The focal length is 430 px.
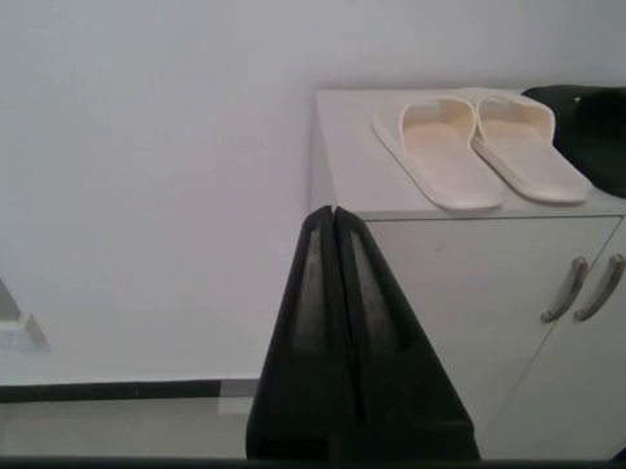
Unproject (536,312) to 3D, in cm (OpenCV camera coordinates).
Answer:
(21.1, 7.4, 40.4)

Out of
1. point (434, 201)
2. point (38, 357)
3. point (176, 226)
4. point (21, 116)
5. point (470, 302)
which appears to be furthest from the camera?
point (38, 357)

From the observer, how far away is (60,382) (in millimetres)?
791

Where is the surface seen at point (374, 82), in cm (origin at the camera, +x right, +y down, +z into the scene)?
(7.2, -18.0, 50.4)

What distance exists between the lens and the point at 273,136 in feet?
1.726

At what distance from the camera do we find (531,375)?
48.1cm

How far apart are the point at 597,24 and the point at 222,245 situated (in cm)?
54.8

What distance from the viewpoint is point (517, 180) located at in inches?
12.80

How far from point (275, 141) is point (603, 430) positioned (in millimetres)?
613

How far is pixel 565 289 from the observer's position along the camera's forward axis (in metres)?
0.384

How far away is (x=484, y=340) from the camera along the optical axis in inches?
16.76

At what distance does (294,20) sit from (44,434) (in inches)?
33.85

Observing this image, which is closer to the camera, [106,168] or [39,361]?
[106,168]

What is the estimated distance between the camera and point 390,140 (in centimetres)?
36.7

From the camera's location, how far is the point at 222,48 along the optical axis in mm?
460

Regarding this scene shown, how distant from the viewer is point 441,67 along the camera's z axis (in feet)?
1.652

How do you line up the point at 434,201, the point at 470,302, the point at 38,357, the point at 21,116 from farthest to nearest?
the point at 38,357, the point at 21,116, the point at 470,302, the point at 434,201

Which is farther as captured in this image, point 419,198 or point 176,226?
point 176,226

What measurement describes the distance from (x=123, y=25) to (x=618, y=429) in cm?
82.1

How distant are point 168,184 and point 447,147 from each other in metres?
0.361

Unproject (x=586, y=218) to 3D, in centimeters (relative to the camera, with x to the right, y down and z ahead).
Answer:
(21.2, -1.3, 33.4)

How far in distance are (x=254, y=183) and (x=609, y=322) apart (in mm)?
429

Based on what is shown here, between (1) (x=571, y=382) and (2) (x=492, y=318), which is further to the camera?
(1) (x=571, y=382)
